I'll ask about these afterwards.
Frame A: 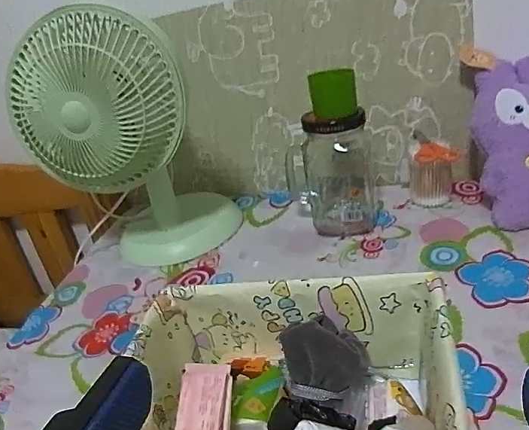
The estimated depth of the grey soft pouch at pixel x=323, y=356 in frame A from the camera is 10.9 inches.
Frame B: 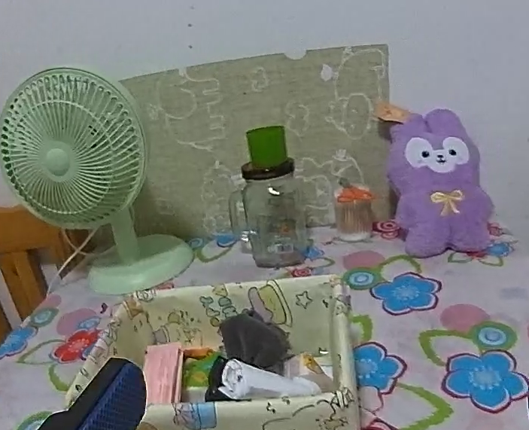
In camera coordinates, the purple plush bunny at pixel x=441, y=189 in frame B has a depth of 23.0 inches.
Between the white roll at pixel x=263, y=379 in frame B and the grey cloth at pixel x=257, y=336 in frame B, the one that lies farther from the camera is the grey cloth.
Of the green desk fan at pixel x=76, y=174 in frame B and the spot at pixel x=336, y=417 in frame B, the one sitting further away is the green desk fan at pixel x=76, y=174 in frame B.
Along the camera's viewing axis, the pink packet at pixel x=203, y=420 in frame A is 10.0 inches out.
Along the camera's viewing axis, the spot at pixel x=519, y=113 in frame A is 18.3 inches out.
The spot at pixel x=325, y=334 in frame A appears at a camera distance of 11.1 inches.
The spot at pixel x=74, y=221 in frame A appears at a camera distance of 31.7 inches.
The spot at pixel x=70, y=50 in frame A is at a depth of 16.4 inches.
